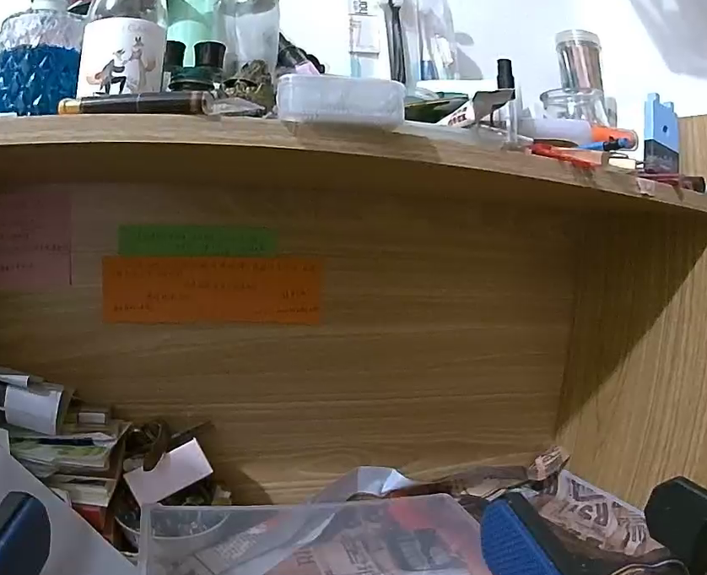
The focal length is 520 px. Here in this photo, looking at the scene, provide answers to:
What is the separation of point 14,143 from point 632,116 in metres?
0.515

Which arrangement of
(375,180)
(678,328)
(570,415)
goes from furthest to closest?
(570,415) > (678,328) > (375,180)

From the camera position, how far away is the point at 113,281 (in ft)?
1.431

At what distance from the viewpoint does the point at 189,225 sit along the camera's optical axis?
1.492ft

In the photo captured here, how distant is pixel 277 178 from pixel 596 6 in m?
0.516

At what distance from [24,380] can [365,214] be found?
1.119ft

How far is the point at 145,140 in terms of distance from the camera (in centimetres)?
23.5

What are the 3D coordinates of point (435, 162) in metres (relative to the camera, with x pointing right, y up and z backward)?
(0.048, 0.071, -0.289)

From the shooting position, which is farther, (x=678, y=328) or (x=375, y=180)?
(x=678, y=328)

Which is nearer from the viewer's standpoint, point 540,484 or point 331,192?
point 331,192

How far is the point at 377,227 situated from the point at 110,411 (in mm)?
309

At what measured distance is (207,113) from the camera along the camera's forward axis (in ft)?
0.803

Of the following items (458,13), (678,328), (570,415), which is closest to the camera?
(678,328)

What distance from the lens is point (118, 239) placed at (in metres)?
0.434

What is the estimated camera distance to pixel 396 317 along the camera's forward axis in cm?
53.2

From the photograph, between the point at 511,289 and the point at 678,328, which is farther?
the point at 511,289

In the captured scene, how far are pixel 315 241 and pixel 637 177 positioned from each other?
0.296 metres

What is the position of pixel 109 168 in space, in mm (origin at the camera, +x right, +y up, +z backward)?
(-172, 90, -339)

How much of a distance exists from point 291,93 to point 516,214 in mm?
388

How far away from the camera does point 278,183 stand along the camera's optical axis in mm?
446

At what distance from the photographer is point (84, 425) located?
1.237 feet

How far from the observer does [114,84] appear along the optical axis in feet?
0.831

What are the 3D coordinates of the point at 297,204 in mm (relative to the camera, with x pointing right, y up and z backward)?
(-51, 78, -485)
